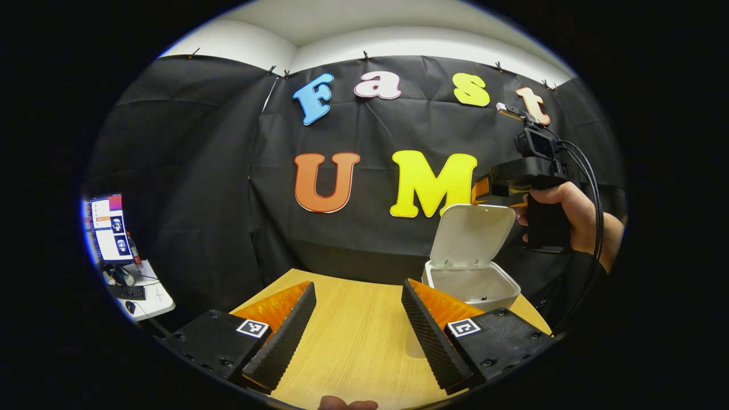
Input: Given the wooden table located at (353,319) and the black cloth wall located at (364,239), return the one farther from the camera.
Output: The black cloth wall
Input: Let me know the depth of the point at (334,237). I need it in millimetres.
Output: 730mm
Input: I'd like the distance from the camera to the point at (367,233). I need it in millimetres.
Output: 702mm
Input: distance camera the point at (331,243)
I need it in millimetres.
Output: 736mm
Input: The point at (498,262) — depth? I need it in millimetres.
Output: 577mm
